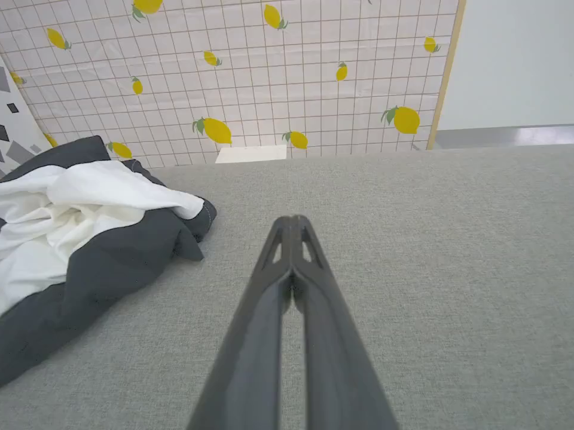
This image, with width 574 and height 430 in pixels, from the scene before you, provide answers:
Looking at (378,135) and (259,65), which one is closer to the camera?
(259,65)

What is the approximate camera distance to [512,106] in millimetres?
1043

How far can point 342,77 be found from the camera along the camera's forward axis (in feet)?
2.680

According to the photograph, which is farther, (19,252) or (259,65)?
(259,65)

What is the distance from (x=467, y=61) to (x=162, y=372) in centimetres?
118.5

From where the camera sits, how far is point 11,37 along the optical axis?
0.734 m

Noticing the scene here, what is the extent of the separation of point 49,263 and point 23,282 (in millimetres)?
25

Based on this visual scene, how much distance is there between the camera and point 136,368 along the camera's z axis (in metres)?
0.208

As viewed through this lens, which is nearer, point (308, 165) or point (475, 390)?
point (475, 390)

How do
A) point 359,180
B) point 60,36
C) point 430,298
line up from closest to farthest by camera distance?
point 430,298, point 359,180, point 60,36

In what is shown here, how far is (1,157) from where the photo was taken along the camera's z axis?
978 millimetres

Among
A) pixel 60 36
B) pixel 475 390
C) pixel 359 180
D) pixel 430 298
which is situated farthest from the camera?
pixel 60 36

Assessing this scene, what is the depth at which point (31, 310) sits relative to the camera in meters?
0.216

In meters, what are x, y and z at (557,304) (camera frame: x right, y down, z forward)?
(0.206, 0.068, 0.221)

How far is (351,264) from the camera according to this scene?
0.264m

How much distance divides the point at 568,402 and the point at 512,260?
0.371ft

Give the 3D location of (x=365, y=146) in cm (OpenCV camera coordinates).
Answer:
(25.4, -22.8, 95.6)

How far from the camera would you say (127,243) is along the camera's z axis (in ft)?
0.758

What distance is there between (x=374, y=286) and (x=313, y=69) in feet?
2.392

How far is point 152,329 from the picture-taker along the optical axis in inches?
9.06

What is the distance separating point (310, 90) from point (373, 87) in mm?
184

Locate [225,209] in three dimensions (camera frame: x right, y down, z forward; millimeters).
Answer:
(-72, -7, 342)

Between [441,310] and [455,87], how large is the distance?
103.6cm
